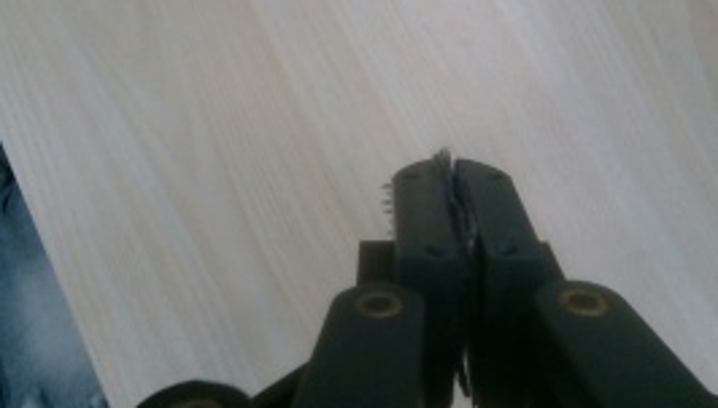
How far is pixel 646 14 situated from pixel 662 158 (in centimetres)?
5.3

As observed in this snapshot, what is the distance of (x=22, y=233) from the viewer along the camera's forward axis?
299 millimetres

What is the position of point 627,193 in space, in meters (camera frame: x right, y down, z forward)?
(0.094, -0.004, 0.200)

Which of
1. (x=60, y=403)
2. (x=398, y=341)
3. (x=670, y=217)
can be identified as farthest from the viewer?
(x=60, y=403)

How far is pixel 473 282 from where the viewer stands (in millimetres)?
84

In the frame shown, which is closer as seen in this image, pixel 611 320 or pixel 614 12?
pixel 611 320

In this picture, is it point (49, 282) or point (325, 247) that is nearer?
point (325, 247)

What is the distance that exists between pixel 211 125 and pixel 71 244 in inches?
2.66

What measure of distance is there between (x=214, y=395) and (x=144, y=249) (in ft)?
0.56

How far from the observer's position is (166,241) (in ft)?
0.72

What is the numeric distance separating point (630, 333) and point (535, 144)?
0.488ft

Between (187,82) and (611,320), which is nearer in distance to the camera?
(611,320)

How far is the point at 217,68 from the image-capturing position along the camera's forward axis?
0.728 ft

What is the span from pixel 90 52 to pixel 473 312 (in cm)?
20.2

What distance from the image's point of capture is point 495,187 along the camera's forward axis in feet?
0.33

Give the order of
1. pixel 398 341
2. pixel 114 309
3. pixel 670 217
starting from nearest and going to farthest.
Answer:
pixel 398 341, pixel 670 217, pixel 114 309

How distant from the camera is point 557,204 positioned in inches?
7.96

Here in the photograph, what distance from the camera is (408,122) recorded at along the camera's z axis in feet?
0.69

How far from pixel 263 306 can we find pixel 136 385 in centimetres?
5.3

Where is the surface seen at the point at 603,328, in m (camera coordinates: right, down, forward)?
(0.028, 0.014, 0.065)

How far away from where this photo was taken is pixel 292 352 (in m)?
0.21

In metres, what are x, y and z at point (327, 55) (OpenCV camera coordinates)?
(-0.011, -0.055, 0.217)

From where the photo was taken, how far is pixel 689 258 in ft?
0.64
